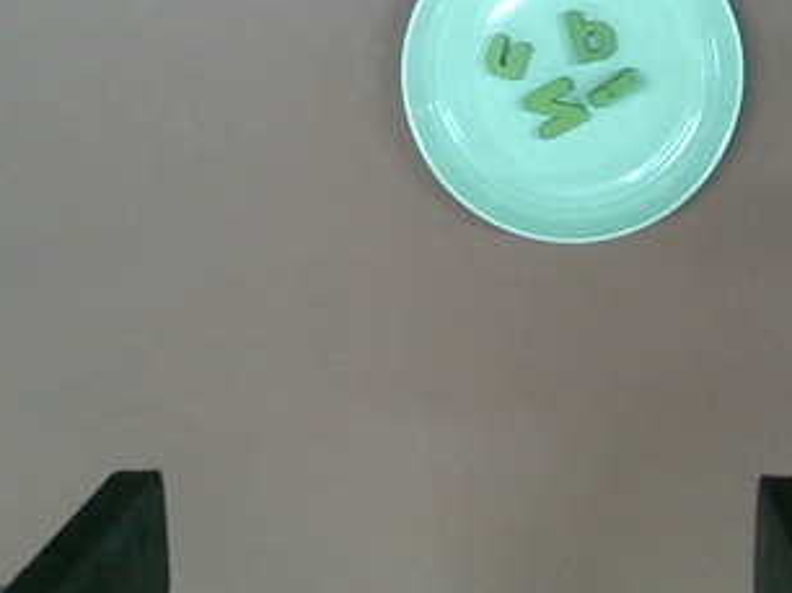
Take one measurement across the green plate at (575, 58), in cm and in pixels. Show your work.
Physical size ≈ 19.9 cm
Edge pixels: (402, 73), (741, 73)
Size in the image = 741 - 402 = 339 px
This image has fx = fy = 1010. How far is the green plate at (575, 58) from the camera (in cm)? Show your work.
Distance = focal length × physical size / size in the image = 1010 × 19.9 / 339 = 59.3 cm
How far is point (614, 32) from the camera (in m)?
0.60
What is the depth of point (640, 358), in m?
0.65
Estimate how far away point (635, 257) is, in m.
0.63
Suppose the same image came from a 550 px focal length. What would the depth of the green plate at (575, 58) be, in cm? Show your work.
Distance = focal length × physical size / size in the image = 550 × 19.9 / 339 = 32.3 cm
